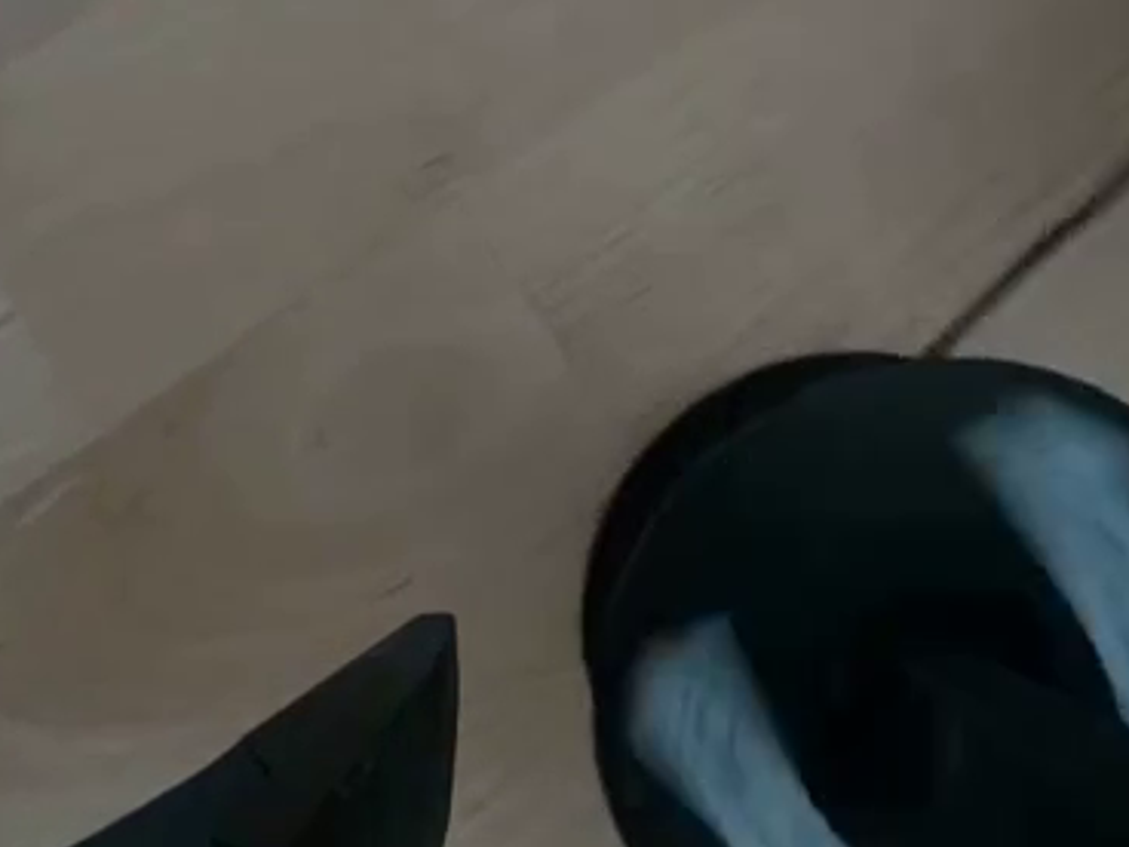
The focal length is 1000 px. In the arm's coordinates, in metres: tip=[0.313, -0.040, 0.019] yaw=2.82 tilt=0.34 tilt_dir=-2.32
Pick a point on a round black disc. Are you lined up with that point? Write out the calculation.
Round black disc: pixel (921, 676)
Spot straight below the gripper: (653, 658)
Error right in the picture ≈ 0.018 m
Error up in the picture ≈ 0.003 m
Picture right, in the arm's axes = (cos(yaw), sin(yaw)) = (cos(2.82), sin(2.82)) = (-0.949, 0.316)
Picture up, in the arm's axes = (-sin(yaw), cos(yaw)) = (-0.316, -0.949)
Move = error right * picture right + error up * picture up = 0.018 * (-0.949, 0.316) + 0.003 * (-0.316, -0.949) = (-0.018, 0.003) m
Target = tip + move = (0.313, -0.040) + (-0.018, 0.003) = (0.295, -0.037) m
Distance to move = sqrt((-0.018)^2 + 0.003^2) = 0.018 m
Lined up (within 0.02 m)? 0.018 < 0.02, so yes
